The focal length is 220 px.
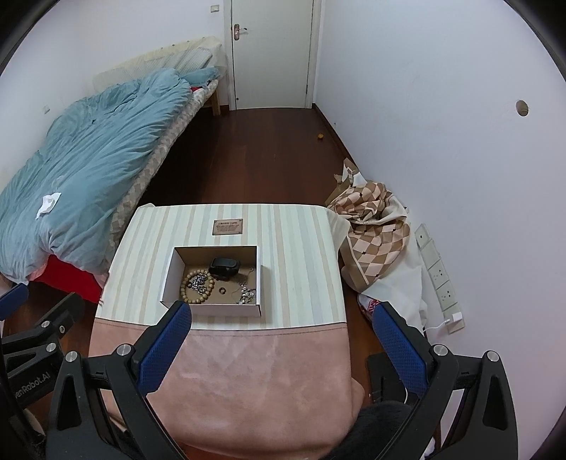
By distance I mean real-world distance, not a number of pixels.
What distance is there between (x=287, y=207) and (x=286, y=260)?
0.160m

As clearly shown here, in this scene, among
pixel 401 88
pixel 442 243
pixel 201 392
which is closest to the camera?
pixel 201 392

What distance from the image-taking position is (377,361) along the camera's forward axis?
2.298 ft

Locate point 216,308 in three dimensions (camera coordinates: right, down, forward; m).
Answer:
(-0.113, 0.119, 0.356)

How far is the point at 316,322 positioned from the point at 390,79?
1105 millimetres

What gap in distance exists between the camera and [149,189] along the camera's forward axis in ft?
4.183

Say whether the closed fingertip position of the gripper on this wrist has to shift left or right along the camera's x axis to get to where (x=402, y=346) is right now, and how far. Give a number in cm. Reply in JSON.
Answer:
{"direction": "right", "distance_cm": 5.0}

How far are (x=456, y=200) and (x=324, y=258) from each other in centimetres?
51.9

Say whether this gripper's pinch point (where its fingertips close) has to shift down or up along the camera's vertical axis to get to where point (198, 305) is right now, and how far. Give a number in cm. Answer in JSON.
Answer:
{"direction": "down", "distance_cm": 7.3}

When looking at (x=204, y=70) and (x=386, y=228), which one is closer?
(x=386, y=228)

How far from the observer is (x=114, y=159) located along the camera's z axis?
0.533m

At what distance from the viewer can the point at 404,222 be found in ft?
2.419

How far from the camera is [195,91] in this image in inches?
50.09

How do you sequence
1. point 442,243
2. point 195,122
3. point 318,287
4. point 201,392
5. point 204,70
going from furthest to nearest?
1. point 195,122
2. point 204,70
3. point 442,243
4. point 318,287
5. point 201,392

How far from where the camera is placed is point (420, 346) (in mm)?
67

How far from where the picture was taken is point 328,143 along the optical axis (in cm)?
167.9

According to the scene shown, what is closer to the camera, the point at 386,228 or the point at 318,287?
the point at 318,287

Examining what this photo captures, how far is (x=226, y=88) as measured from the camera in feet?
6.183

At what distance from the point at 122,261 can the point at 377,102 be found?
1.314 m

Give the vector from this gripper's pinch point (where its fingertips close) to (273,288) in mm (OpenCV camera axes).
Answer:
(-16, 62, 308)

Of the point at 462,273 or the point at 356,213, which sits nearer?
the point at 462,273

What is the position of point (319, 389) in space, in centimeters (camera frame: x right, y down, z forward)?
(6.8, 26.4, 31.8)

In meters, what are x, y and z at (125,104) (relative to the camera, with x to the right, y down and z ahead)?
(-1.194, -1.039, 1.096)

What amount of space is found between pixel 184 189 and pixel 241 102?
4.770 ft

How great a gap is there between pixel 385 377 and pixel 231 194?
1229 mm

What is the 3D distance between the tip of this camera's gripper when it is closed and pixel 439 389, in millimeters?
100

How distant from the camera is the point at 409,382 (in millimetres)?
63
